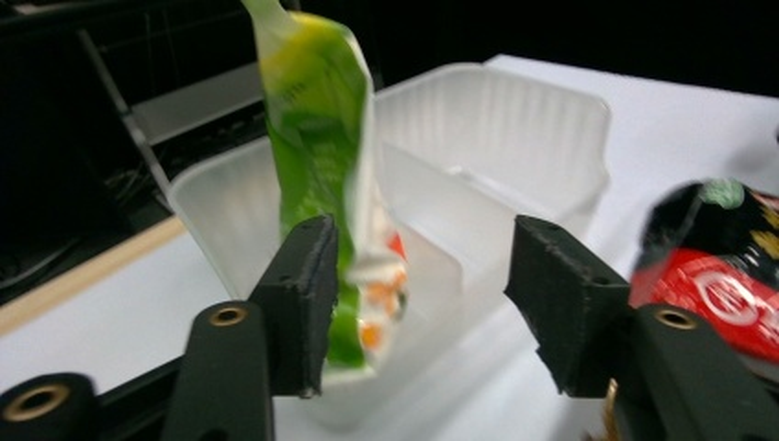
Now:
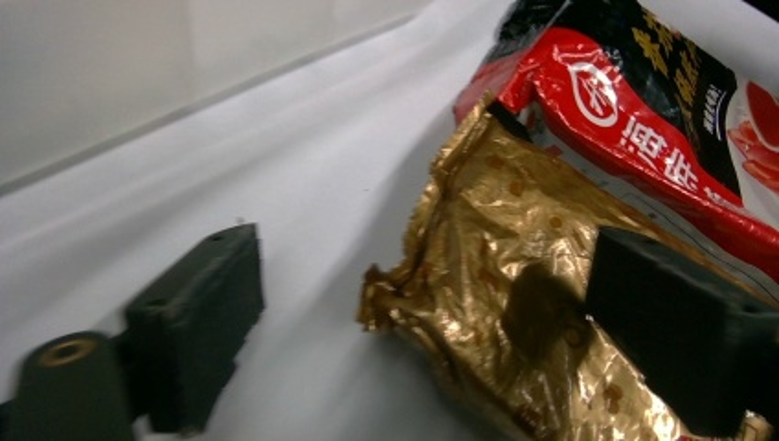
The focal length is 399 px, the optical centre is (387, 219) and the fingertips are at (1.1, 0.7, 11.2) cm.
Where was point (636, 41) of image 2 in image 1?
[756, 242]
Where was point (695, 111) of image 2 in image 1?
out of view
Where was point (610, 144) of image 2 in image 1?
[754, 340]
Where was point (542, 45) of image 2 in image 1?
[671, 266]
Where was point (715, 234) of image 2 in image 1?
out of view
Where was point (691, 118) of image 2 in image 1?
out of view
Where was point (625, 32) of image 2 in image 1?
[745, 236]
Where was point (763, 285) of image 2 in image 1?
out of view
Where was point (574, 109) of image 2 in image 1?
[710, 315]
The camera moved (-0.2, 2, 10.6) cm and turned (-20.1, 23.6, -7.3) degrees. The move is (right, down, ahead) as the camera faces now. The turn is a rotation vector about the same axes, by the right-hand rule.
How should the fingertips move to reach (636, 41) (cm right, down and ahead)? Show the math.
Same point in image 1: (756, 242)
Lens distortion: small
Corrected for the turn = (756, 242) rotated by (20.1, -23.6, 7.3) degrees = (533, 137)
Shift in x = 533 - 636 = -103 px
Pixels from centre = 533 - 387 = 146 px
Depth = (focal length * move right - pixels from centre * move ahead) / shift = (399 * (-0.2) - 146 * 10.6) / (-103) = (-79.8 - 1547.6) / (-103) = -1627.4 / (-103) = 15.8 cm
Right of the camera = (x - centre x) * depth / focal length = (636 - 387) * 15.8 / 399 = 9.9 cm
Down from the camera = (y - centre y) * depth / focal length = (41 - 219) * 15.8 / 399 = -7.0 cm
Offset = (right, down, depth) - fingertips = (9.9, -7.0, 15.8) - (1.1, 0.7, 11.2) = (8.8, -7.7, 4.6) cm
Would the fingertips close on that exact spot? no
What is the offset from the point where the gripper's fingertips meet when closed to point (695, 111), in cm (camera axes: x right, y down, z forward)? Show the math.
Same point in image 1: out of view, so can't triangulate
Depth: about 17.7 cm
Right of the camera: about 13.8 cm
Down from the camera: about -4.9 cm
Offset = (right, down, depth) - fingertips = (13.8, -4.9, 17.7) - (1.1, 0.7, 11.2) = (12.7, -5.6, 6.5) cm
Would the fingertips close on that exact spot? no
